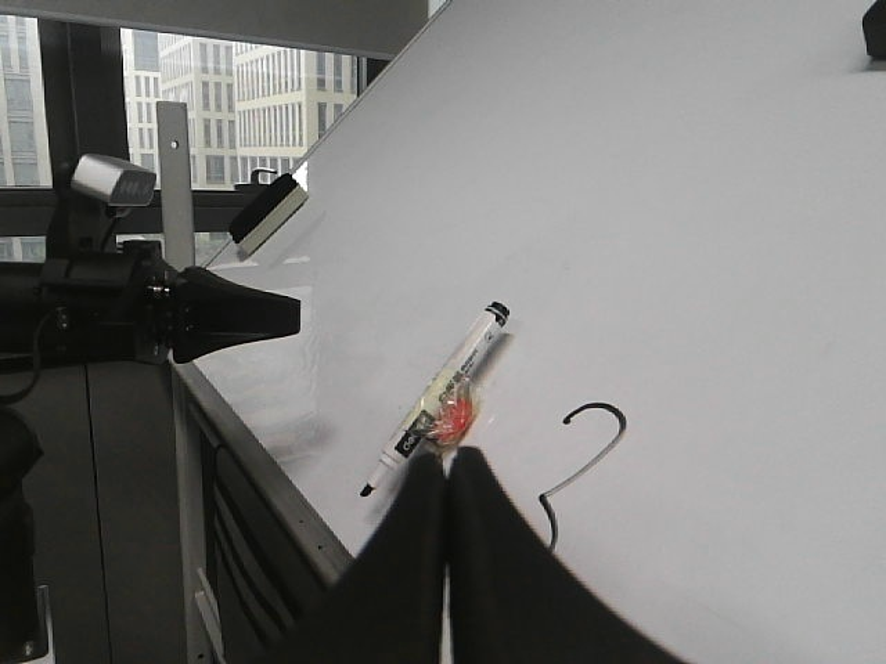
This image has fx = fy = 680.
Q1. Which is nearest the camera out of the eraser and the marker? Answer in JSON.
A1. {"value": "marker"}

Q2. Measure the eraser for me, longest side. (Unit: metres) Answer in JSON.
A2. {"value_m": 0.111}

